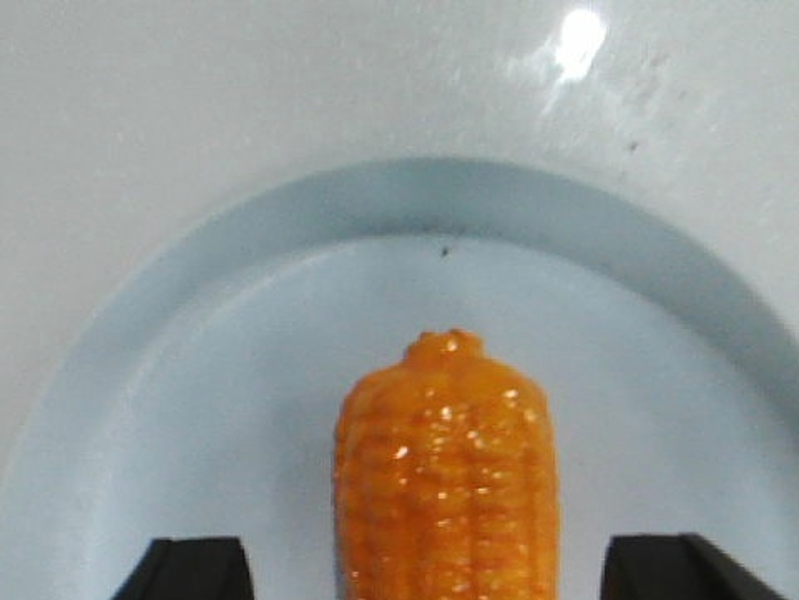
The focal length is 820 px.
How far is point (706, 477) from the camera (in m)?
0.184
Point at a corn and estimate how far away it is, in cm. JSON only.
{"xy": [446, 501], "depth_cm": 15.0}
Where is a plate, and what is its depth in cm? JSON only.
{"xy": [128, 432], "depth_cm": 19.4}
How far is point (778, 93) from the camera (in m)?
0.190
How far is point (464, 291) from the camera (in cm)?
19.0
